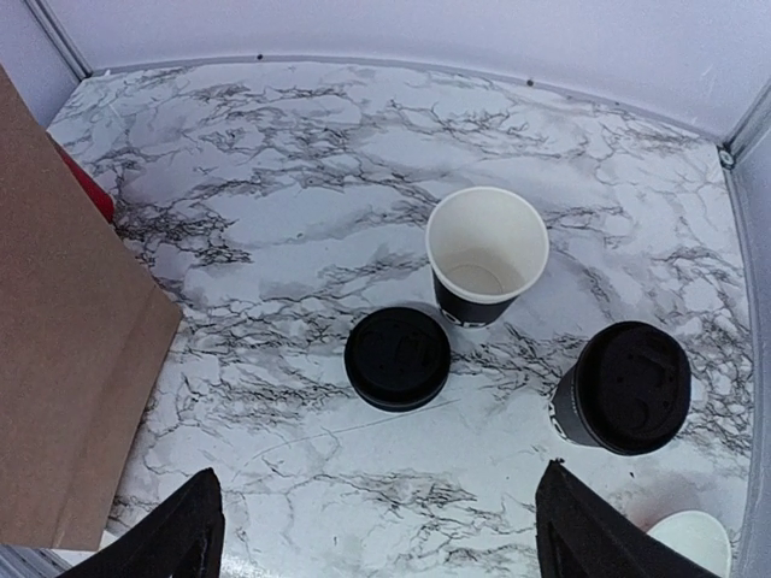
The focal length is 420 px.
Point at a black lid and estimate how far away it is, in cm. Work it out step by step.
Location: (398, 348)
Edge pixels: (345, 359), (449, 359)
Span in the image = 449 − 345 = 104 px
Physical span ≈ 8.6 cm
Distance = focal length × physical span ÷ span in the image = 420 × 8.6 ÷ 104 = 34.7 cm
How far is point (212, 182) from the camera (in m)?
0.459
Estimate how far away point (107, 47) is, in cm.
59.1
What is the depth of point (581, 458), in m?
0.309
